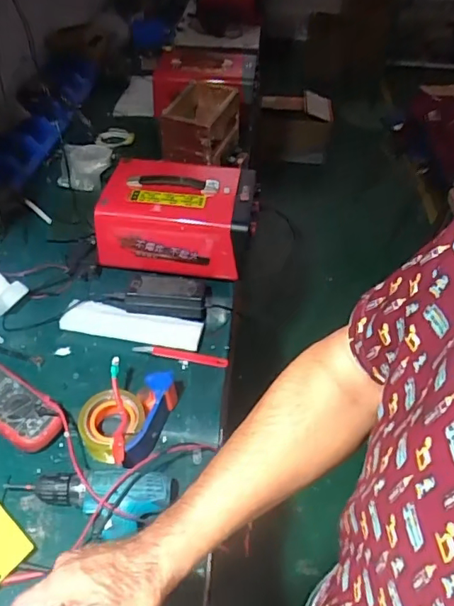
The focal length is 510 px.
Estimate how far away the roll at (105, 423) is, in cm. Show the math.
Edges: (135, 394), (88, 454)
True size ≈ 11.7 cm
Apparent size = √((135 − 88)² + (454 − 394)²) = 76 px
Distance from the camera = focal length × true size / apparent size = 510 × 11.7 / 76 = 78.5 cm
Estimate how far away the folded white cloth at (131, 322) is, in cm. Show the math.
Edges: (63, 313), (200, 338)
True size ≈ 25.9 cm
Apparent size = √((200 − 63)² + (338 − 313)²) = 139 px
Distance from the camera = focal length × true size / apparent size = 510 × 25.9 / 139 = 95.0 cm
